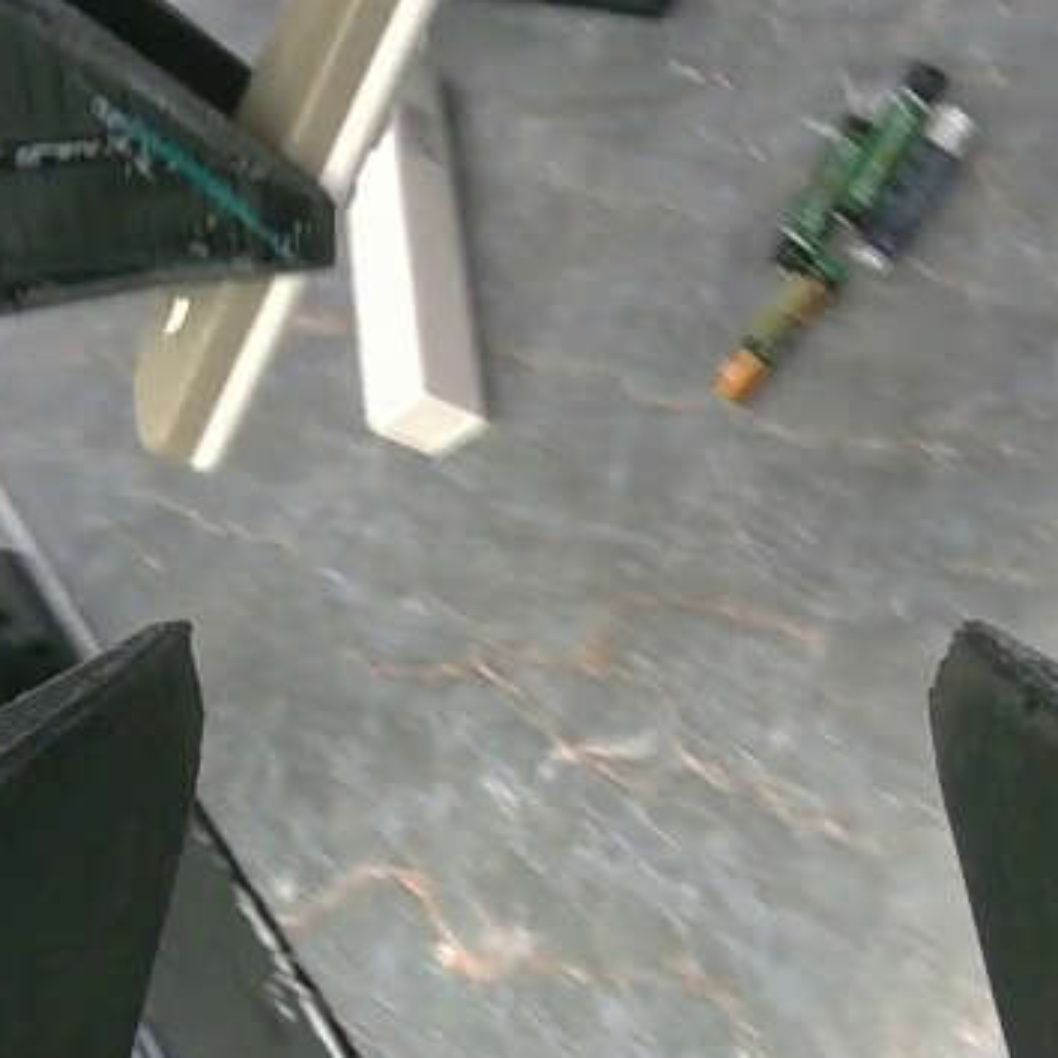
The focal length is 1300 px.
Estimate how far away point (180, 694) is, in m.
0.140
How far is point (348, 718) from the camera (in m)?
0.410
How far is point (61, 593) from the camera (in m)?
0.564
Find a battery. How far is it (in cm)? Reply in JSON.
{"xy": [925, 174], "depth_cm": 31.2}
